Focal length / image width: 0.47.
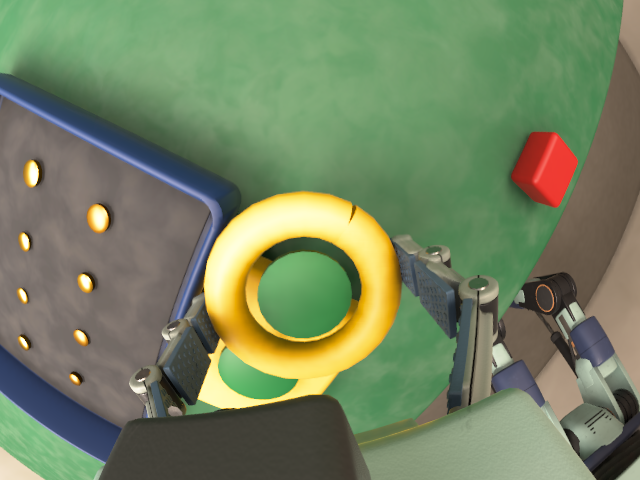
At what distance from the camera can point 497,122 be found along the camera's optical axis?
0.778ft

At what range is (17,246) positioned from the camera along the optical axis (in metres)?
0.220

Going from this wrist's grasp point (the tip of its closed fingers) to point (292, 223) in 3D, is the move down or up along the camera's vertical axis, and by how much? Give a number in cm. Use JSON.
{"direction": "up", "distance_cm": 3.8}

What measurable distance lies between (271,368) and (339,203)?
101mm

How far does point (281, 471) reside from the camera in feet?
0.070

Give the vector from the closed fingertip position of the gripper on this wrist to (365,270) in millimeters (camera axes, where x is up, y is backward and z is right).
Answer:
(13, 10, 34)

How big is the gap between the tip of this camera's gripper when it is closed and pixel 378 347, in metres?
0.168

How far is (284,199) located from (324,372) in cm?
10.2

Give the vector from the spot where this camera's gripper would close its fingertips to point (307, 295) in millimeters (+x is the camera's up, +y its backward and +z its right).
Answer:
(0, 12, 3)

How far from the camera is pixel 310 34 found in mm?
205

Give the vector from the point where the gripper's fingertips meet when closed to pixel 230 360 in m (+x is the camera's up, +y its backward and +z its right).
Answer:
(-0.067, -0.052, -0.063)

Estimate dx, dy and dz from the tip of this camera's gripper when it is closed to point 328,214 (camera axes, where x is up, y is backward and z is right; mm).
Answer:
(42, 23, 13)

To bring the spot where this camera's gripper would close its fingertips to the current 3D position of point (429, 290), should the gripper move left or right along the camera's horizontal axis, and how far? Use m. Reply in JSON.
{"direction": "right", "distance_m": 0.057}

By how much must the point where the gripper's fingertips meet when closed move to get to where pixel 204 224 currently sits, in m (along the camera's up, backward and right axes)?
(0.042, -0.067, -0.086)

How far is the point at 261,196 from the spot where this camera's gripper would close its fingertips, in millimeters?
105

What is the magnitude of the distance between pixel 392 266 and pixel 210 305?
0.328ft

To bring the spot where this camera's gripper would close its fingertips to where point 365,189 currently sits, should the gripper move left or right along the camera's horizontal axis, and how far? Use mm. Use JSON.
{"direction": "right", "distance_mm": 47}

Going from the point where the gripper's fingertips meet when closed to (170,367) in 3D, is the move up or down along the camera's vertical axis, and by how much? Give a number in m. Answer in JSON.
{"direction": "down", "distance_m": 0.024}

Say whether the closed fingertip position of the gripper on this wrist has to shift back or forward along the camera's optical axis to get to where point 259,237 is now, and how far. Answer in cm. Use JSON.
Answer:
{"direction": "back", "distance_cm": 2.4}

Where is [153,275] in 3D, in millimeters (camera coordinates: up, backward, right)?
(-32, -245, -152)
